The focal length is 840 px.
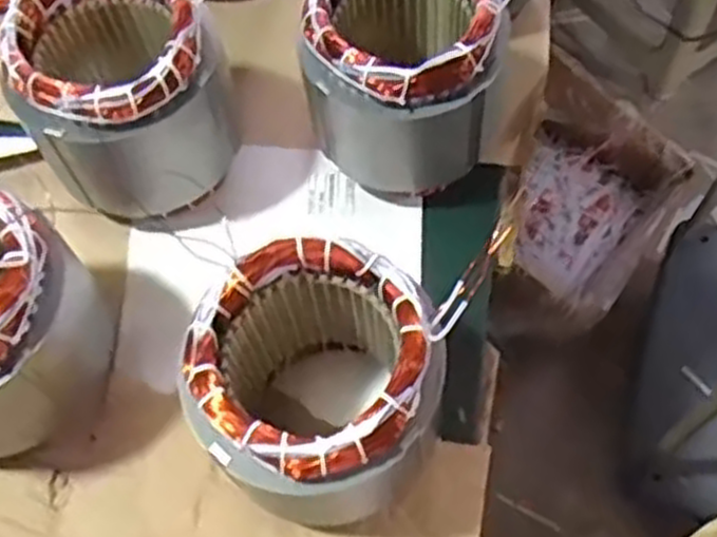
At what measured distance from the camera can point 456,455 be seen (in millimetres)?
604

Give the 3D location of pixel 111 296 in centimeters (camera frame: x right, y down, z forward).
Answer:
(-19.8, 2.3, 68.2)

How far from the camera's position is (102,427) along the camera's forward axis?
0.634m

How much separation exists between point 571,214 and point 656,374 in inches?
11.74

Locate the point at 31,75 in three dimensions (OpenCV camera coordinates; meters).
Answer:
(-0.222, -0.131, 0.573)

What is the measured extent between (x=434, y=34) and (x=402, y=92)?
12.3cm

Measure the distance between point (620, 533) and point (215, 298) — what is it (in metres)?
1.034

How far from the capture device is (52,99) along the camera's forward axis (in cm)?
57.3

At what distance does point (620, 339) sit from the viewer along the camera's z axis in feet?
4.435

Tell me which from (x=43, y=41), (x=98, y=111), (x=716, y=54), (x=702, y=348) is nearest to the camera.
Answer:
(x=98, y=111)

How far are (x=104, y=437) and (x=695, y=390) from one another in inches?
38.85

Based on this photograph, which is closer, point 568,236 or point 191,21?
point 191,21

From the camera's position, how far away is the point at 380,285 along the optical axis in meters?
0.499

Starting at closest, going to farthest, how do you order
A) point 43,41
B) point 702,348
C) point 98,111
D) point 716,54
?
point 98,111
point 43,41
point 702,348
point 716,54

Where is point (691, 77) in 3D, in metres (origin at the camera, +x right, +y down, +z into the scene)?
(0.754, -0.433, 1.849)

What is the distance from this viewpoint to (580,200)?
1.431 meters

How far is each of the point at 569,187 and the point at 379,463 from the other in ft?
3.521

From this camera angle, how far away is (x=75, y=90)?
1.876ft

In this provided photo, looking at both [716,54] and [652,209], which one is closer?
[652,209]

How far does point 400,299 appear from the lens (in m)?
0.482

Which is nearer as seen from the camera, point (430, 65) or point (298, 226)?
point (430, 65)

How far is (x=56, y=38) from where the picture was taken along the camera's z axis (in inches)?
25.33

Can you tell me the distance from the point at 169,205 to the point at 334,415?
0.221 m
